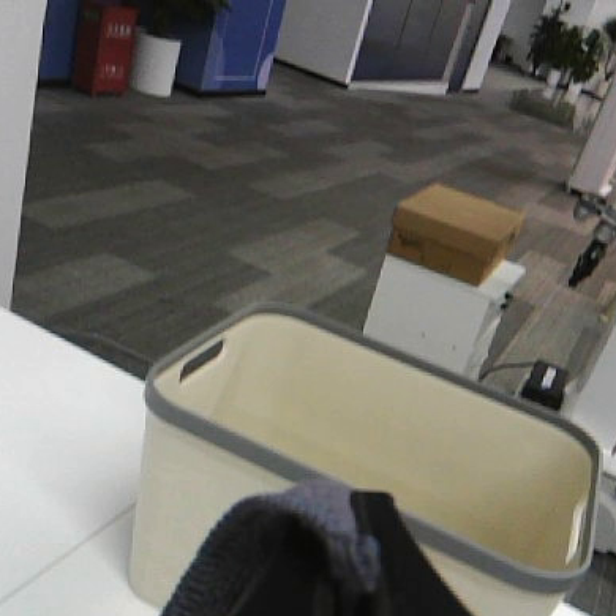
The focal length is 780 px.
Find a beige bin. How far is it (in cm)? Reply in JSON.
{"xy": [281, 398], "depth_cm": 81.1}
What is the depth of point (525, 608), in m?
0.526
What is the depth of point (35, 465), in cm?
78.3
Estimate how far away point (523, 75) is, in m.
7.505
